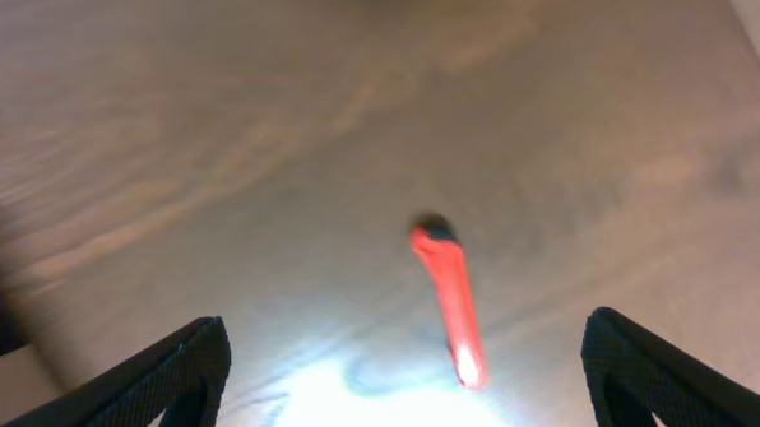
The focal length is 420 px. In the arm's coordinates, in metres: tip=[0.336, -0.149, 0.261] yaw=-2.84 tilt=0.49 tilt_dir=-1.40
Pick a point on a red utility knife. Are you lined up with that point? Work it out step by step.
Red utility knife: pixel (435, 246)
Where the gripper would land: (376, 252)
Offset right in the picture: about 0.049 m
Offset up in the picture: about 0.006 m
Picture right, in the arm's axes = (cos(yaw), sin(yaw)) = (cos(-2.84), sin(-2.84)) = (-0.955, -0.297)
Picture up, in the arm's axes = (-sin(yaw), cos(yaw)) = (0.297, -0.955)
Move = offset right * picture right + offset up * picture up = 0.049 * (-0.955, -0.297) + 0.006 * (0.297, -0.955) = (-0.045, -0.020) m
Goal = tip + move = (0.336, -0.149) + (-0.045, -0.020) = (0.291, -0.169) m
Distance to move = sqrt((-0.045)^2 + (-0.020)^2) = 0.049 m
Lined up (within 0.02 m)? 0.049 >= 0.02, so no
